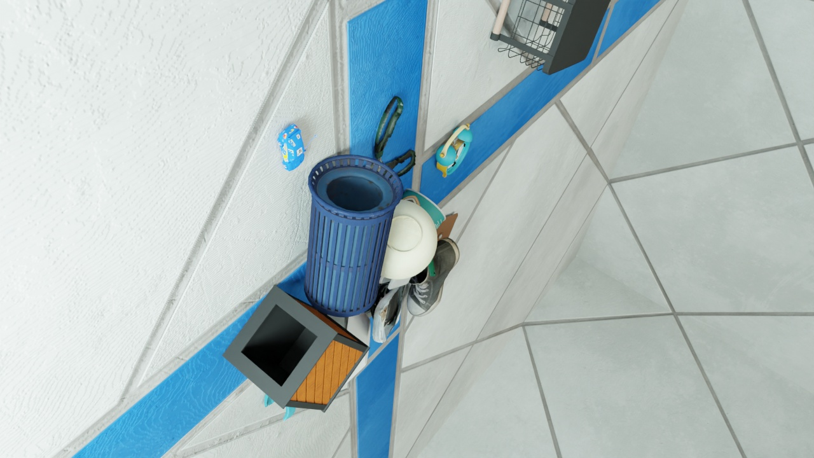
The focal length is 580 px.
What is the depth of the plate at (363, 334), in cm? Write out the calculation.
Edge pixels: (364, 313), (348, 382)
Physical size parallel to the image plane ≈ 14.8 cm
Size in pixels = √((364 - 348)² + (382 - 313)²) = 71 px
Distance = focal length · physical size / size in pixels = 580 · 14.8 / 71 = 120.9 cm
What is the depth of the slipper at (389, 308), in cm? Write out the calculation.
Edge pixels: (394, 281), (378, 343)
Physical size parallel to the image plane ≈ 14.0 cm
Size in pixels = √((394 - 378)² + (343 - 281)²) = 64 px
Distance = focal length · physical size / size in pixels = 580 · 14.0 / 64 = 126.9 cm
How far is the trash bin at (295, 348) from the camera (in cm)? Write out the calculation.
Edge pixels: (249, 318), (341, 388)
Physical size parallel to the image plane ≈ 19.8 cm
Size in pixels = √((341 - 249)² + (388 - 318)²) = 116 px
Distance = focal length · physical size / size in pixels = 580 · 19.8 / 116 = 99.0 cm
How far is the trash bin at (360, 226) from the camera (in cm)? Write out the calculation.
Edge pixels: (353, 154), (348, 317)
Physical size parallel to the image plane ≈ 26.1 cm
Size in pixels = √((353 - 348)² + (317 - 154)²) = 163 px
Distance = focal length · physical size / size in pixels = 580 · 26.1 / 163 = 92.9 cm
